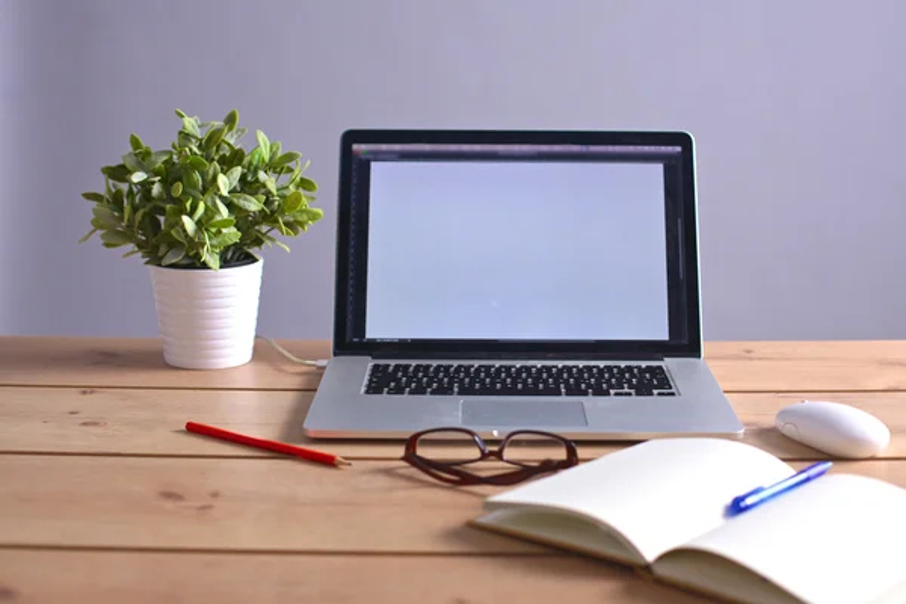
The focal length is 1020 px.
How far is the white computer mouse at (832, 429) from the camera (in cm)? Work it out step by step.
Edge pixels: (776, 414), (889, 443)
Physical size parallel to the image plane ≈ 10.6 cm
Apparent size = √((889 - 776)² + (443 - 414)²) = 117 px
Distance from the camera = focal length × physical size / apparent size = 1020 × 10.6 / 117 = 92.4 cm
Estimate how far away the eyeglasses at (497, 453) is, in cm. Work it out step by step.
Edge pixels: (401, 456), (579, 456)
Physical size parallel to the image plane ≈ 15.9 cm
Apparent size = 579 - 401 = 178 px
Distance from the camera = focal length × physical size / apparent size = 1020 × 15.9 / 178 = 91.1 cm
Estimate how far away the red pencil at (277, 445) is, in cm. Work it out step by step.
Edge pixels: (184, 425), (349, 464)
Physical size parallel to the image plane ≈ 15.5 cm
Apparent size = √((349 - 184)² + (464 - 425)²) = 170 px
Distance from the camera = focal length × physical size / apparent size = 1020 × 15.5 / 170 = 93.0 cm
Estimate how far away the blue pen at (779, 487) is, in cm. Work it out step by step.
Edge pixels: (725, 511), (832, 463)
Physical size parallel to the image plane ≈ 8.8 cm
Apparent size = √((832 - 725)² + (511 - 463)²) = 117 px
Distance from the camera = focal length × physical size / apparent size = 1020 × 8.8 / 117 = 76.7 cm
